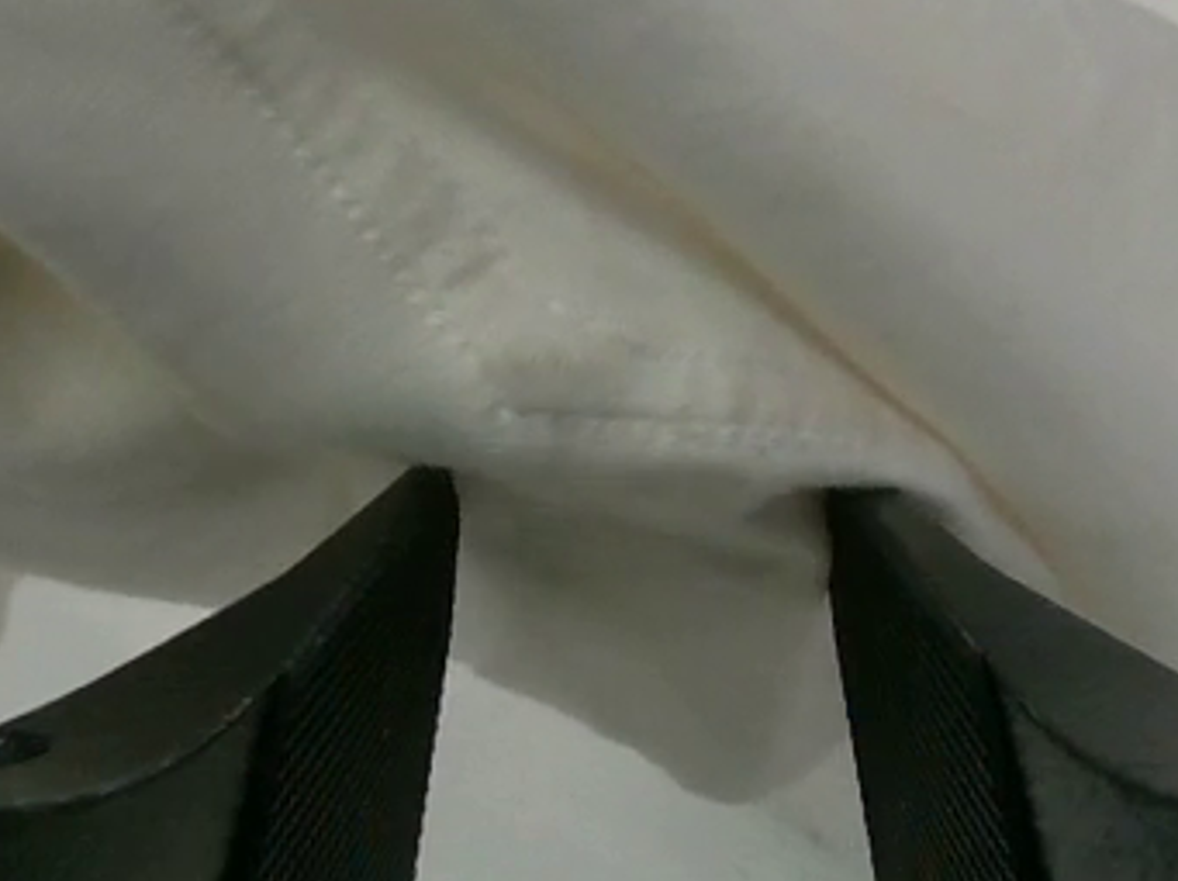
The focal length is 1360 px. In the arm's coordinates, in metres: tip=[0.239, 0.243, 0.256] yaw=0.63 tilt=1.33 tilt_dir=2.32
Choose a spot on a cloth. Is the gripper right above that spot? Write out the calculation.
Cloth: pixel (412, 98)
Spot straight below the gripper: (640, 471)
Offset right in the picture ≈ 0.001 m
Offset up in the picture ≈ 0.023 m
Picture right, in the arm's axes = (cos(yaw), sin(yaw)) = (cos(0.63), sin(0.63)) = (0.808, 0.589)
Picture up, in the arm's axes = (-sin(yaw), cos(yaw)) = (-0.589, 0.808)
Move = offset right × picture right + offset up × picture up = 0.001 × (0.808, 0.589) + 0.023 × (-0.589, 0.808) = (-0.013, 0.019) m
Goal = tip + move = (0.239, 0.243) + (-0.013, 0.019) = (0.226, 0.262) m
Distance to move = √((-0.013)² + 0.019²) = 0.023 m
Lined up (within 0.02 m)? 0.023 ≥ 0.02, so no
